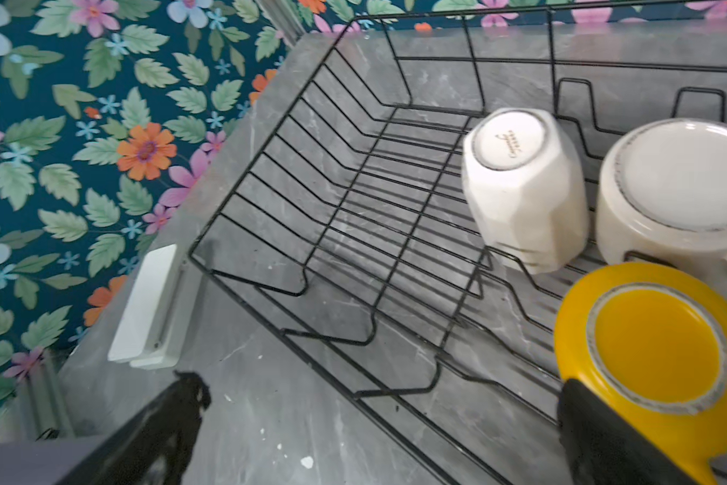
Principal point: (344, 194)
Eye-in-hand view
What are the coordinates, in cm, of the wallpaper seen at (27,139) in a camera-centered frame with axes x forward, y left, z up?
55.7, 53.5, 7.3
